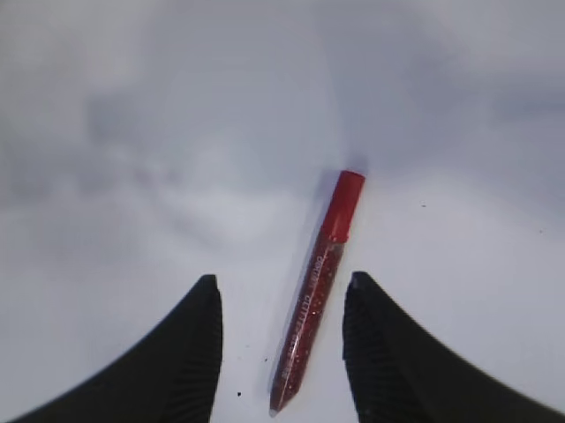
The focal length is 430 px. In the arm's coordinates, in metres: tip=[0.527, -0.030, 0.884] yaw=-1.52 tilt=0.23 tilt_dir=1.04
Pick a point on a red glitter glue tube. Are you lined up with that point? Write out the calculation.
Red glitter glue tube: at (332, 237)
Where the gripper would land: (312, 190)
Offset right in the picture ~ 0.010 m
Offset up in the picture ~ -0.019 m
Picture right, in the arm's axes = (cos(yaw), sin(yaw)) = (cos(-1.52), sin(-1.52)) = (0.051, -0.999)
Picture up, in the arm's axes = (-sin(yaw), cos(yaw)) = (0.999, 0.051)
Move = offset right * picture right + offset up * picture up = 0.010 * (0.051, -0.999) + (-0.019) * (0.999, 0.051) = (-0.018, -0.011) m
Target = tip + move = (0.527, -0.030) + (-0.018, -0.011) = (0.509, -0.041) m
Distance to move = sqrt((-0.018)**2 + (-0.011)**2) = 0.021 m
Lined up (within 0.02 m)? 0.021 >= 0.02, so no
